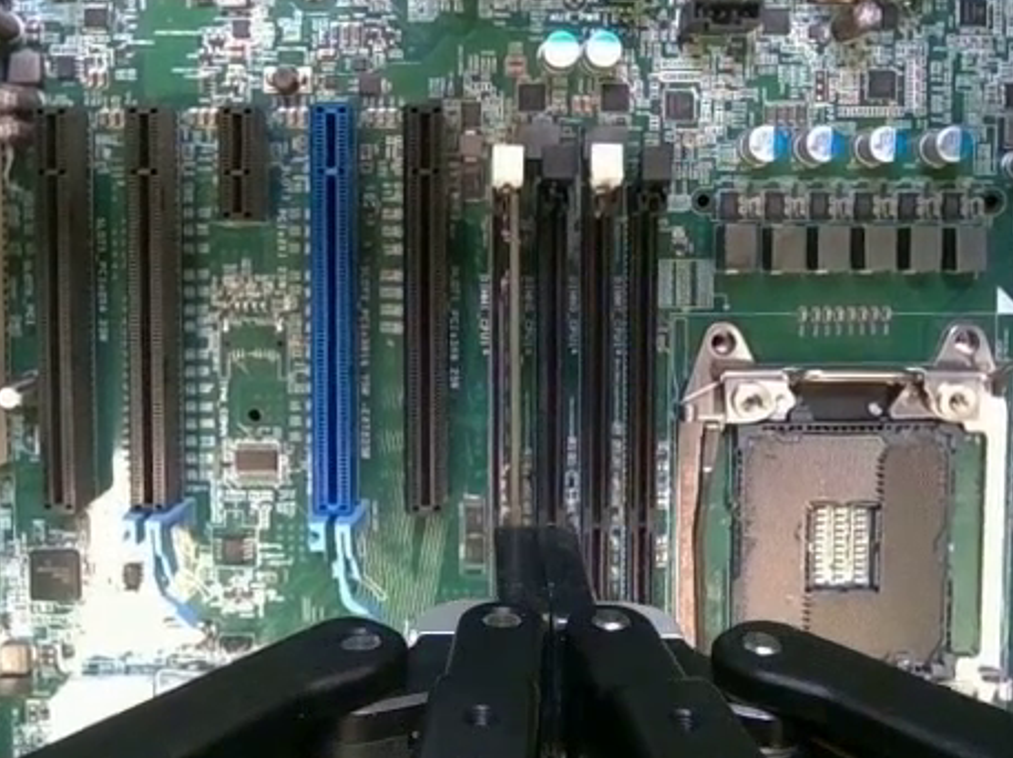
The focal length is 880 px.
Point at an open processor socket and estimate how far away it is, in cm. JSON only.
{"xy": [850, 524], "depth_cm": 20.0}
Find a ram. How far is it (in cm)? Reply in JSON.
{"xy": [508, 344], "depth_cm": 19.9}
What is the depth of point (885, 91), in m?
0.197
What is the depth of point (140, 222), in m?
0.195
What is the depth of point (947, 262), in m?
0.193
